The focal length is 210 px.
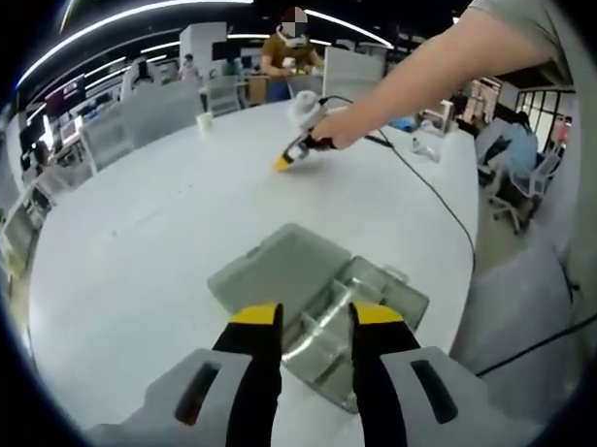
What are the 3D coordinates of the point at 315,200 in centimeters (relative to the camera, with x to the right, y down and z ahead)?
(3.3, -4.7, 41.5)

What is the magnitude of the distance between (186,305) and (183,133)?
833mm

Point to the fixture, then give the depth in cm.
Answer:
(282, 271), 27.4 cm

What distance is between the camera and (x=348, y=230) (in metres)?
0.355

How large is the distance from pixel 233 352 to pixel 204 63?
13.890 ft

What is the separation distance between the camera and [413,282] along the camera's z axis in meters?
0.274

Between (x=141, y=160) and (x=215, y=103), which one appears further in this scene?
(x=215, y=103)

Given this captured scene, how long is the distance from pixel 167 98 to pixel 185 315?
43.80 inches

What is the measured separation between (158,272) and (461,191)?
2.476ft

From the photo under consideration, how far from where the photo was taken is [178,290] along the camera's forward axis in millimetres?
262

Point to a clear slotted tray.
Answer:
(377, 291)

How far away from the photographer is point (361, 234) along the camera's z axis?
34.9cm

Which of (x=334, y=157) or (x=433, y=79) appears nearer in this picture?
(x=433, y=79)

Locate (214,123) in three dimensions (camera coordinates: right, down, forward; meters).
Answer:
(-0.408, -0.466, 0.837)

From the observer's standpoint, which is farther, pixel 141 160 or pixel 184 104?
pixel 184 104

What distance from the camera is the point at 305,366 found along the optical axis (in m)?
0.198

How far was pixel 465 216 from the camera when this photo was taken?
382 millimetres

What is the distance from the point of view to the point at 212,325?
9.05 inches

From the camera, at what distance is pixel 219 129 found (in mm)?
763

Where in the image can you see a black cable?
(438, 197)
